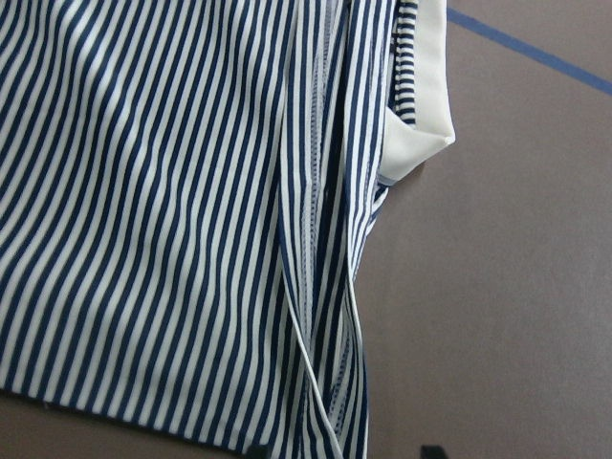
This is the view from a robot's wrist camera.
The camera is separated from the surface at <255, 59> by 22.8 cm.
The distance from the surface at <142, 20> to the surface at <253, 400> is 19.2 cm.
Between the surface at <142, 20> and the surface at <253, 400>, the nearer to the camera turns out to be the surface at <253, 400>.
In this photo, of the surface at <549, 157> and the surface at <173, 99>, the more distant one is the surface at <549, 157>.
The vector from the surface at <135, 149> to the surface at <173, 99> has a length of 3.5 cm.
